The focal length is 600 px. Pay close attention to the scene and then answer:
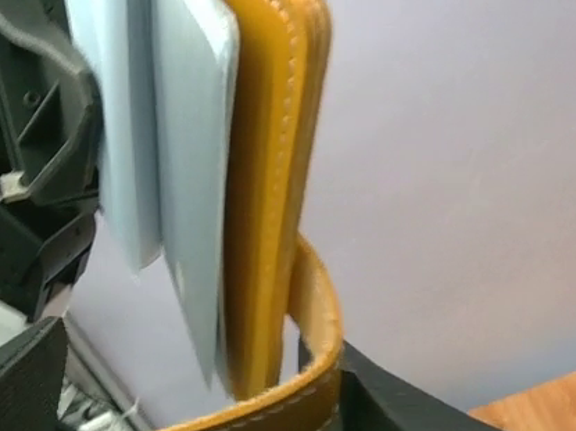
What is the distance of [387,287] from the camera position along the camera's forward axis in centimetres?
70.1

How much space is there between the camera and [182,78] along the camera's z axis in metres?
0.108

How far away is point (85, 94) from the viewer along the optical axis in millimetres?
158

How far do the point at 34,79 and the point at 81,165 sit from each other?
52 millimetres

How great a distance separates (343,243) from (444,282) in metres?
0.121

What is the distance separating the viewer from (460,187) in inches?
26.08

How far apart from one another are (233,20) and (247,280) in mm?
46

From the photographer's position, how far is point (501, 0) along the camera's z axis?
60.6 cm

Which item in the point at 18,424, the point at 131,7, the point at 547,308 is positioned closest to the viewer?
the point at 18,424

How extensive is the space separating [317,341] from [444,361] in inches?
26.03

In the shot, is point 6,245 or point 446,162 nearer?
point 6,245

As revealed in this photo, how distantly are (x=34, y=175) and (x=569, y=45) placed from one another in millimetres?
556

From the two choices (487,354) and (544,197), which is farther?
(487,354)

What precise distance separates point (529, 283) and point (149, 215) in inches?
24.20

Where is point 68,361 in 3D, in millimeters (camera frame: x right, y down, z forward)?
(-276, 183, 712)

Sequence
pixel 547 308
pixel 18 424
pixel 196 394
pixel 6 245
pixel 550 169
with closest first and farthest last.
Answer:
pixel 18 424
pixel 6 245
pixel 550 169
pixel 547 308
pixel 196 394

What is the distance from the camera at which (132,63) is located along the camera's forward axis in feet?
0.435

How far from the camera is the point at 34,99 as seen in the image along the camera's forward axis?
0.731 ft

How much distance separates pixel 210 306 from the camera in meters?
0.125

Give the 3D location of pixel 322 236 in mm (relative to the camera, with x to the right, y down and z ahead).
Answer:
(37, 24, 686)

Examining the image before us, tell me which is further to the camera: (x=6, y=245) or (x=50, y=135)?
(x=6, y=245)

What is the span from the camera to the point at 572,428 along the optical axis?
607 mm

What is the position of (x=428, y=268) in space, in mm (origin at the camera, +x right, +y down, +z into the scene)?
(153, 60, 691)
